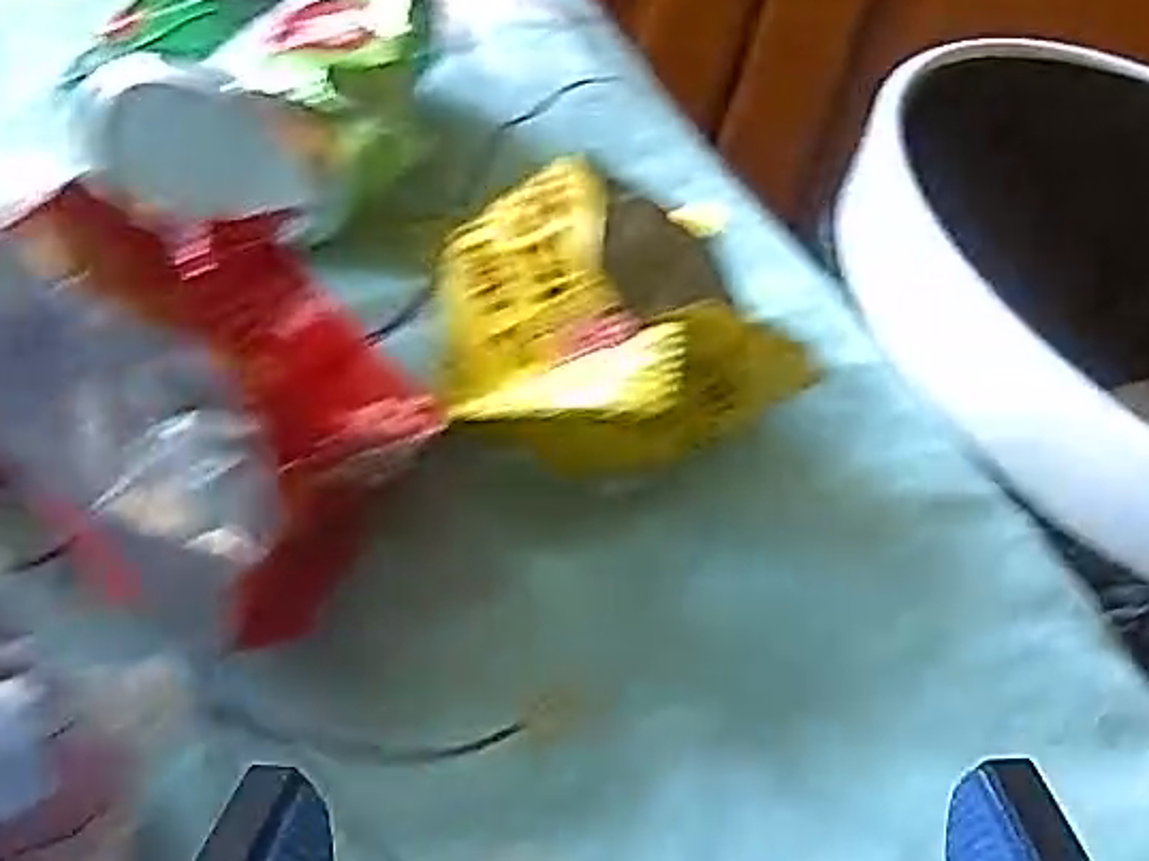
Question: Shifting the yellow wrapper which way, left or right in the camera view, would widen the horizontal gap between it and the green packet located at (257, 84)?
Answer: right

Question: If the robot collected items in top-down order as shown in the photo, which of the green packet located at (257, 84) or the yellow wrapper would be collected later?
Answer: the yellow wrapper

Question: Taking horizontal pixel position as a number rising toward the right, does the yellow wrapper score higher than the green packet located at (257, 84)?
Answer: yes

